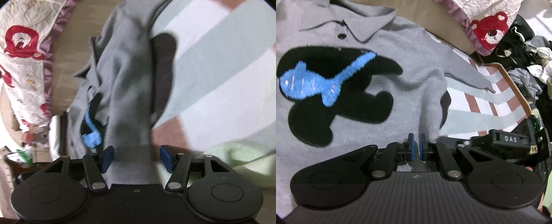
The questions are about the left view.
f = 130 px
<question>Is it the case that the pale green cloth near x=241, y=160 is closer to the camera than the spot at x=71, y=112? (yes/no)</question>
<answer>Yes</answer>
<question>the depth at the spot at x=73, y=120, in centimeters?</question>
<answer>I'd say 50.3 cm.</answer>
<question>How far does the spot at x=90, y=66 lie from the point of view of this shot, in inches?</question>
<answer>It's about 18.0 in away.</answer>
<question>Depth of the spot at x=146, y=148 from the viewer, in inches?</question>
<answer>The depth is 6.8 in.</answer>
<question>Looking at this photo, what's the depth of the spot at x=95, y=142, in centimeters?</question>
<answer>Its depth is about 32.7 cm.</answer>
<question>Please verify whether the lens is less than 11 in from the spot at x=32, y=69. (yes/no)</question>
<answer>No</answer>
